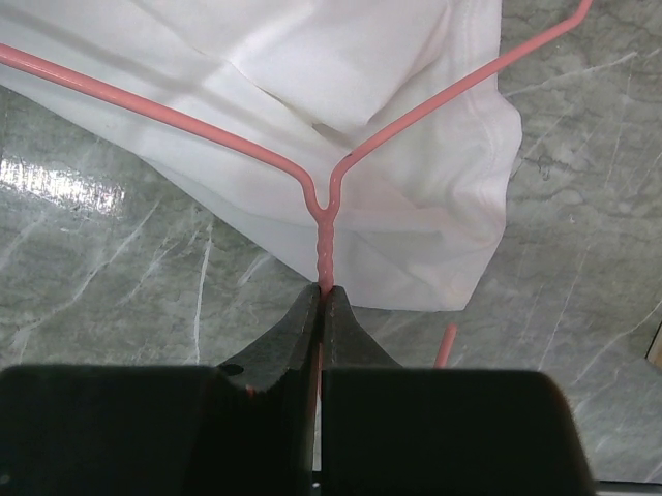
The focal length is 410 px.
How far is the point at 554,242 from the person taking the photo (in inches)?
8.85

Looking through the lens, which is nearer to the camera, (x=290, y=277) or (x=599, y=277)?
(x=290, y=277)

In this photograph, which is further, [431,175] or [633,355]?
[633,355]

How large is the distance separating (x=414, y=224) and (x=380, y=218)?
1.5cm

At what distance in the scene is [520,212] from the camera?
0.213 metres

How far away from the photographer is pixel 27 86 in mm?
135

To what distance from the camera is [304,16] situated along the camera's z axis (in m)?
0.134

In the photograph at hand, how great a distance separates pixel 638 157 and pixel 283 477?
0.820ft

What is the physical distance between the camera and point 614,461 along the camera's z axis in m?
0.305

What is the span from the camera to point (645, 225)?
9.42 inches

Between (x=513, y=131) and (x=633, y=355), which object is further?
(x=633, y=355)

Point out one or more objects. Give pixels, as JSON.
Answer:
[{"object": "stiff hanger", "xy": [324, 238]}]

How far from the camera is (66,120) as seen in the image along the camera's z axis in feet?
0.487

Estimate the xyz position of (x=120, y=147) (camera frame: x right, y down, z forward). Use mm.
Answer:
(-85, -38, 156)

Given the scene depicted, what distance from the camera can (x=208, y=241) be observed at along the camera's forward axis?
0.176 meters

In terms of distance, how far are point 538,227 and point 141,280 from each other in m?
0.200

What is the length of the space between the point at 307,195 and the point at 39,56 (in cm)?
9.7

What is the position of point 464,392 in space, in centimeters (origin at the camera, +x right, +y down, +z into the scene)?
(1.0, 1.2, 3.2)
